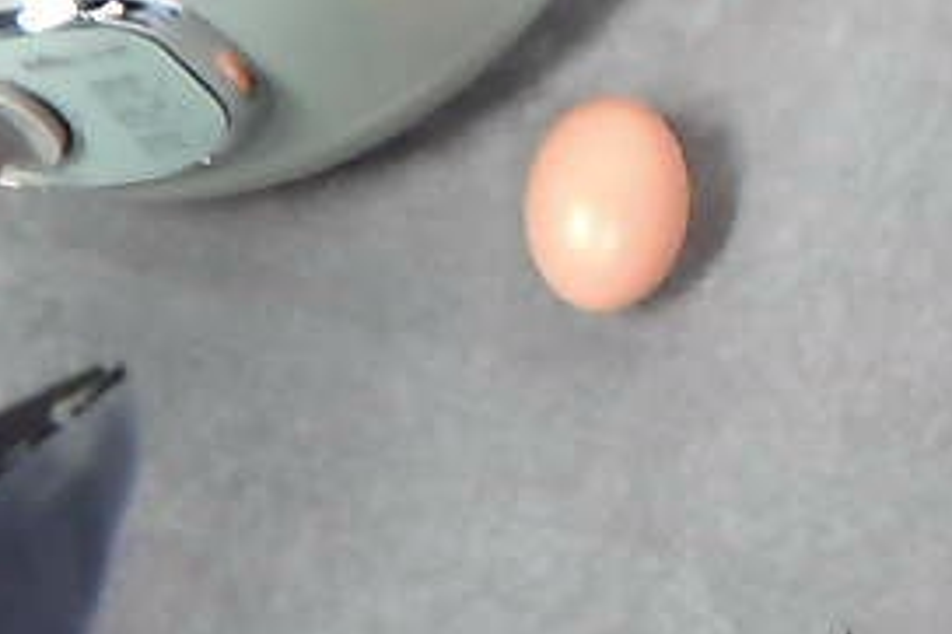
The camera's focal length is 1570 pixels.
**Question:** how wide would u say the egg is
Measure in mm. Tell me briefly.
**Answer:** Maybe 42 millimeters.

